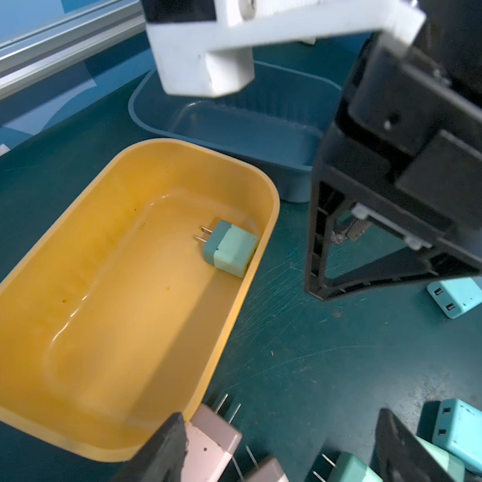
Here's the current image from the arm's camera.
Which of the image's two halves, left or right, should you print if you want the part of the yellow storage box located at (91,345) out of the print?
right
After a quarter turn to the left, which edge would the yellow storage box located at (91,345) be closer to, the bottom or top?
bottom
